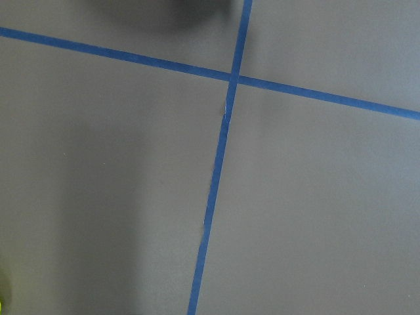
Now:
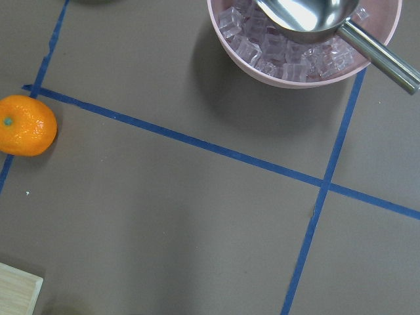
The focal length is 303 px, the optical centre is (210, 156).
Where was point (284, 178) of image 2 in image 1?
[189, 76]
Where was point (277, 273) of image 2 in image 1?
[196, 178]
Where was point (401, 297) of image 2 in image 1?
[324, 183]
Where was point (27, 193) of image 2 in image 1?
out of view
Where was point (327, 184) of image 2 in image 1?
[236, 77]
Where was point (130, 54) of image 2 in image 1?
out of view
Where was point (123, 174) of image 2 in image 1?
[6, 95]
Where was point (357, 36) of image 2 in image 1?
out of view
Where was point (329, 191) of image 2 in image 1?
[238, 84]
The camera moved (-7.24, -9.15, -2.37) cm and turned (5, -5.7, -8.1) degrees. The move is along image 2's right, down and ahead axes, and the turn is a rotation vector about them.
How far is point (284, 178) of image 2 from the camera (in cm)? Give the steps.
Match in image 1: (189, 76)
Lens distortion: small
Corrected for the turn = (189, 76) rotated by (-5, 5.7, 8.1) degrees = (229, 104)
Shift in y = 104 - 178 = -74 px
Pixels from centre = 104 - 156 = -52 px
Depth = (focal length * move down - pixels from centre * move ahead) / shift = (303 * (-9.15) - (-52) * (-2.37)) / (-74) = (-2772.45 - 123.24) / (-74) = -2895.69 / (-74) = 39.1 cm
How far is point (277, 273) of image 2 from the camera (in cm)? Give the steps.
Match in image 1: (196, 178)
Lens distortion: small
Corrected for the turn = (196, 178) rotated by (-5, 5.7, 8.1) degrees = (221, 205)
Shift in y = 205 - 273 = -68 px
Pixels from centre = 205 - 156 = 49 px
Depth = (focal length * move down - pixels from centre * move ahead) / shift = (303 * (-9.15) - 49 * (-2.37)) / (-68) = (-2772.45 - (-116.13)) / (-68) = -2656.32 / (-68) = 39.1 cm
